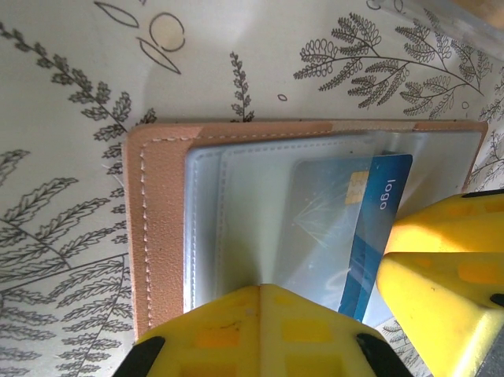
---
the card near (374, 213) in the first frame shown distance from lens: 113 millimeters
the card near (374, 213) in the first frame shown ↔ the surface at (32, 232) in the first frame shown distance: 104 millimeters
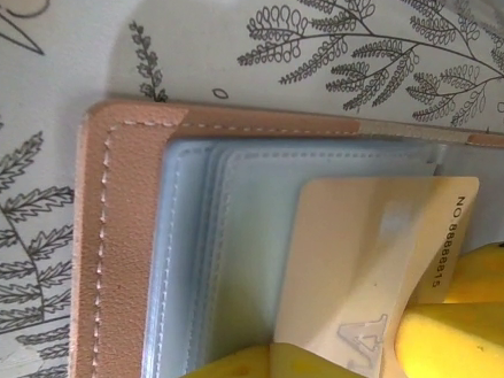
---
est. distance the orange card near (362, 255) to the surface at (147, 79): 58 millimeters
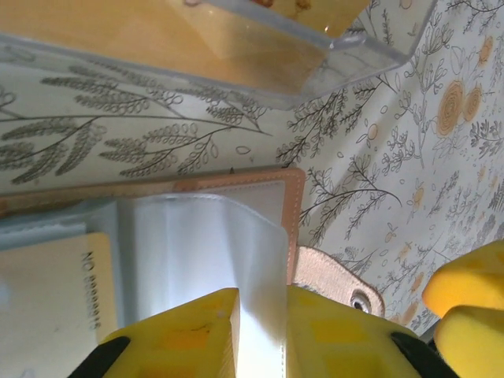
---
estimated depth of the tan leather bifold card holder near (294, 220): 135 millimeters
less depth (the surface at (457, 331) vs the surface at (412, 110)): The surface at (457, 331)
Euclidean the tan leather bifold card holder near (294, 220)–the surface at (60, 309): 90 millimeters
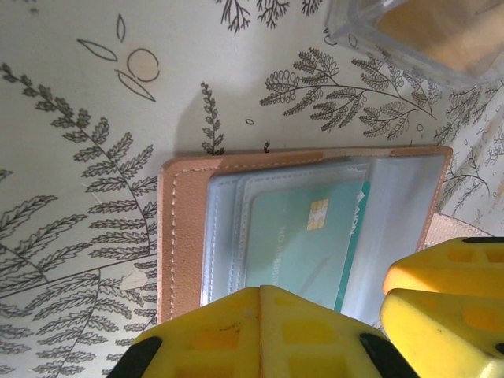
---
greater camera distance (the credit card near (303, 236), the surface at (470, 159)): The surface at (470, 159)
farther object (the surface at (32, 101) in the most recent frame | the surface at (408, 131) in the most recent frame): The surface at (408, 131) in the most recent frame
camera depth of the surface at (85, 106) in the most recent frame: 67 millimeters
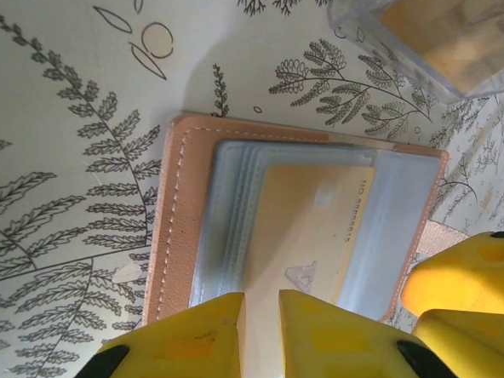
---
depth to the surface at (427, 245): 195 millimeters
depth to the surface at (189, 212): 86 millimeters
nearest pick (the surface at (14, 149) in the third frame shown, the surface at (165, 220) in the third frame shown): The surface at (14, 149) in the third frame shown
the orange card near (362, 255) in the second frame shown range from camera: 98 millimeters
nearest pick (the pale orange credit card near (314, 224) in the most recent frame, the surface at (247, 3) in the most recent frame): The surface at (247, 3) in the most recent frame
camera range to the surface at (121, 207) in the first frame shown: 72 millimeters
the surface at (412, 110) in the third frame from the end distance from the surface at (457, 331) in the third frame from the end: 141 millimeters
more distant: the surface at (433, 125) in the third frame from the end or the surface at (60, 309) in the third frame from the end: The surface at (433, 125) in the third frame from the end
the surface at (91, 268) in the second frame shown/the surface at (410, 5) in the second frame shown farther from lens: The surface at (410, 5) in the second frame shown
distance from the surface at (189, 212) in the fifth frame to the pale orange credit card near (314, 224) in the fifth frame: 45 millimeters
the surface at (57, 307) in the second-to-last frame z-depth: 78 millimeters
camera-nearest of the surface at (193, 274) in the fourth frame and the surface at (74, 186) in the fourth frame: The surface at (74, 186) in the fourth frame
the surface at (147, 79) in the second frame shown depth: 71 millimeters
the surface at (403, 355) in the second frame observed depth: 111 millimeters
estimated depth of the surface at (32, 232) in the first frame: 64 millimeters
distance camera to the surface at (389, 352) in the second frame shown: 114 millimeters
